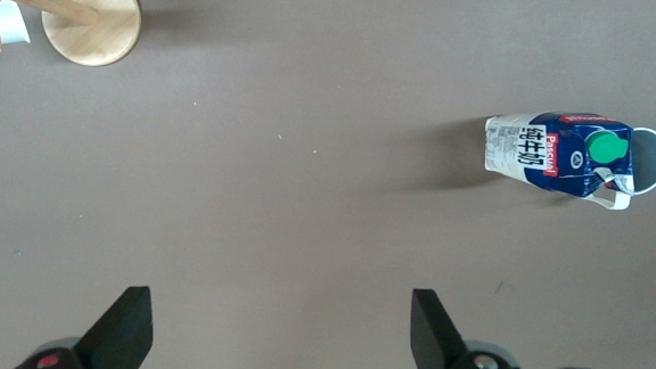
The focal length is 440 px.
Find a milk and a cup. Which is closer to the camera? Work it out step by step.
Milk: at (556, 156), depth ≈ 46.3 cm
Cup: at (652, 156), depth ≈ 54.2 cm
Depths: 46.3 < 54.2
Closer: milk
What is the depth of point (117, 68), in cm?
59.5
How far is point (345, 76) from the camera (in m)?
0.605
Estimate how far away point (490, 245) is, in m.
0.644
